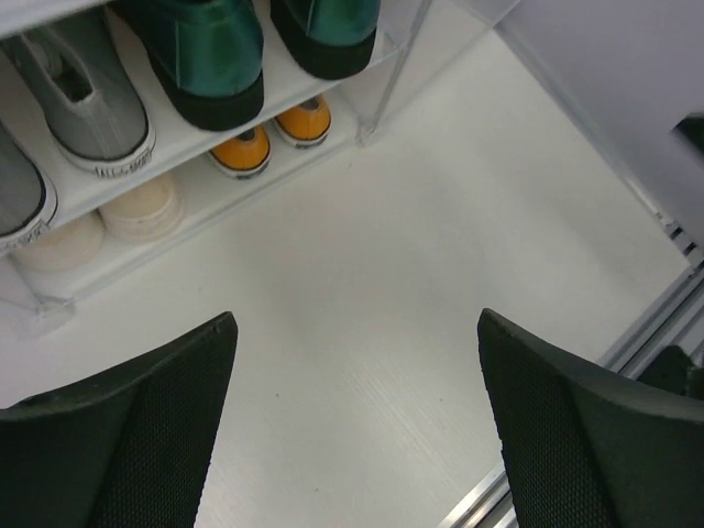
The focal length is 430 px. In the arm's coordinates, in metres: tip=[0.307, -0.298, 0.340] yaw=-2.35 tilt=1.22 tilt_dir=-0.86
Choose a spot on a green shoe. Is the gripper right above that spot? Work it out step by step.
Green shoe: at (328, 35)
Spot straight below the gripper: (292, 384)
Gap right in the image ≈ 0.003 m
Gap up in the image ≈ 0.246 m
Image right, in the arm's axes = (cos(yaw), sin(yaw)) = (cos(-2.35), sin(-2.35)) = (-0.703, -0.711)
Image up, in the arm's axes = (-sin(yaw), cos(yaw)) = (0.711, -0.703)
Move = gap right · image right + gap up · image up = 0.003 · (-0.703, -0.711) + 0.246 · (0.711, -0.703) = (0.173, -0.175) m
New position = tip + move = (0.307, -0.298) + (0.173, -0.175) = (0.480, -0.473) m
Length of the move = √(0.173² + (-0.175)²) = 0.246 m
Lined up (within 0.02 m)? 0.246 ≥ 0.02, so no
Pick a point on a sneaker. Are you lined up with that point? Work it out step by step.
Sneaker: at (243, 156)
Spot straight below the gripper: (292, 384)
Gap right in the image ≈ -0.064 m
Gap up in the image ≈ 0.220 m
Image right, in the arm's axes = (cos(yaw), sin(yaw)) = (cos(-2.35), sin(-2.35)) = (-0.703, -0.711)
Image up, in the arm's axes = (-sin(yaw), cos(yaw)) = (0.711, -0.703)
Move = gap right · image right + gap up · image up = -0.064 · (-0.703, -0.711) + 0.220 · (0.711, -0.703) = (0.201, -0.109) m
New position = tip + move = (0.307, -0.298) + (0.201, -0.109) = (0.508, -0.407) m
Length of the move = √(0.201² + (-0.109)²) = 0.229 m
Lined up (within 0.02 m)? 0.229 ≥ 0.02, so no
